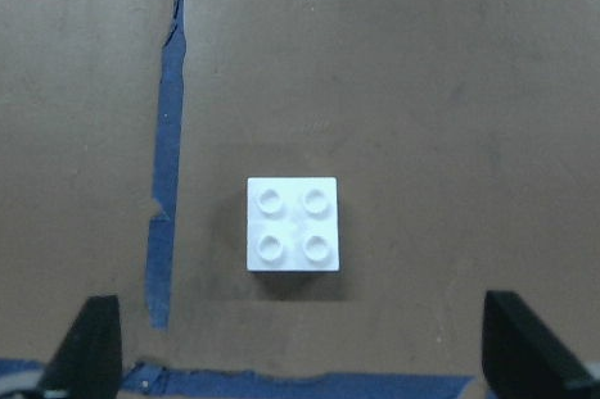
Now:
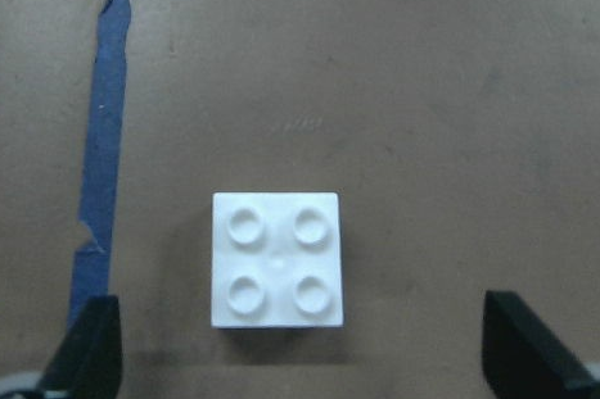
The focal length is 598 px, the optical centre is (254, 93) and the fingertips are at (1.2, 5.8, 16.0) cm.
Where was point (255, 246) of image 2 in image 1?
[277, 215]
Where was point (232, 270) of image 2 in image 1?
[261, 232]
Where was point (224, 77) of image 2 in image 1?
[255, 92]
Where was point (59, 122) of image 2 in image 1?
[136, 127]
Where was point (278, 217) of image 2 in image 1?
[293, 195]
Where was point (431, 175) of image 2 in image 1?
[408, 164]
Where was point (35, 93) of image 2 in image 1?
[118, 105]
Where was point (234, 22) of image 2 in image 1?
[262, 50]
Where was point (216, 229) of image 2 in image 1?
[249, 203]
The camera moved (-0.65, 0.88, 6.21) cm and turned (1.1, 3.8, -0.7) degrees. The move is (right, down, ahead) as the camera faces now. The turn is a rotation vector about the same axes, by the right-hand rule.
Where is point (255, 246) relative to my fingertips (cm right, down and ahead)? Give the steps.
In image 1: (277, 215)
Lens distortion: small
Without the rotation = (277, 215) rotated by (-1.1, -3.8, 0.7) degrees = (236, 227)
Parallax in x = 236 - 255 = -19 px
Pixels from centre = 236 - 254 = -18 px
Depth = (focal length * move right - pixels from centre * move ahead) / parallax = (598 * (-0.65) - (-18) * 6.21) / (-19) = (-388.7 - (-111.78)) / (-19) = -276.92 / (-19) = 14.6 cm
Right of the camera = (x - centre x) * depth / focal length = (255 - 254) * 14.6 / 598 = 0.0 cm
Down from the camera = (y - centre y) * depth / focal length = (246 - 93) * 14.6 / 598 = 3.7 cm
From the fingertips = (right, down, depth) - fingertips = (0.0, 3.7, 14.6) - (1.2, 5.8, 16.0) = (-1.2, -2.1, -1.4) cm
Would closing now pinch that exact spot? no
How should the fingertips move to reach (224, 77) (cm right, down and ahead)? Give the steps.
In image 1: (255, 92)
Lens distortion: small
Without the rotation = (255, 92) rotated by (-1.1, -3.8, 0.7) degrees = (215, 103)
Parallax in y = 103 - 77 = 26 px
Pixels from centre = 103 - 93 = 10 px
Depth = (focal length * move down - pixels from centre * move ahead) / parallax = (598 * 0.88 - 10 * 6.21) / 26 = (526.24 - 62.1) / 26 = 464.14 / 26 = 17.9 cm
Right of the camera = (x - centre x) * depth / focal length = (224 - 254) * 17.9 / 598 = -0.9 cm
Down from the camera = (y - centre y) * depth / focal length = (77 - 93) * 17.9 / 598 = -0.5 cm
From the fingertips = (right, down, depth) - fingertips = (-0.9, -0.5, 17.9) - (1.2, 5.8, 16.0) = (-2.1, -6.3, 1.9) cm
Would closing now pinch that exact spot? no
